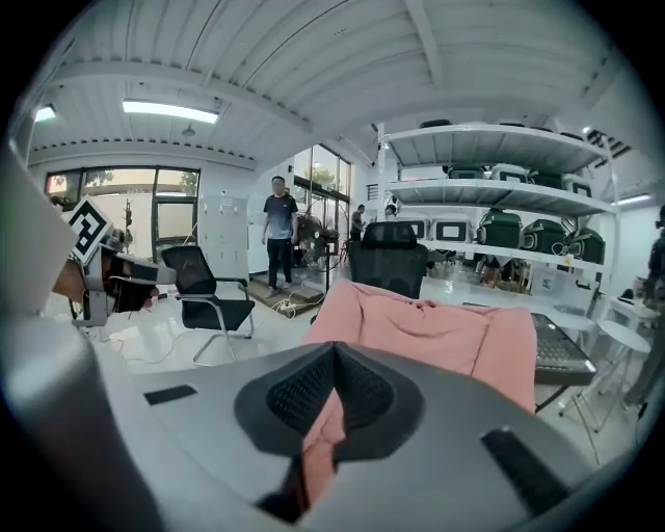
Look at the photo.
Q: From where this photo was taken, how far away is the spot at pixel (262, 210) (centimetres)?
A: 350.6 centimetres.
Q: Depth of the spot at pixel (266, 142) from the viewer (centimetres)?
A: 241.6 centimetres.
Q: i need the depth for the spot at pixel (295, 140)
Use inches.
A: 91.5 inches.
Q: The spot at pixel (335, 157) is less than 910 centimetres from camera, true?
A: Yes.
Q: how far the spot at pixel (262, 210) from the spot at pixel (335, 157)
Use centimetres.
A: 457.3 centimetres.
